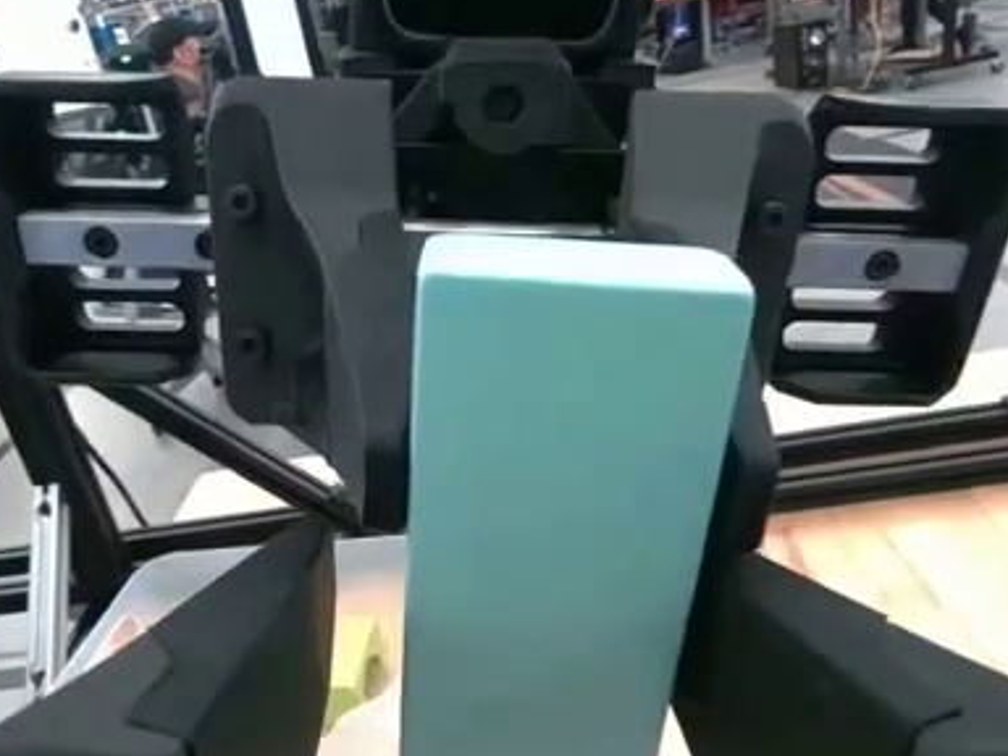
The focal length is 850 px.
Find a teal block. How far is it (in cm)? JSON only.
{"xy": [578, 334], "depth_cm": 7.3}
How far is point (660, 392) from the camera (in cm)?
7.5
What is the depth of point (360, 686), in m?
0.48
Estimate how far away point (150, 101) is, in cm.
15.8
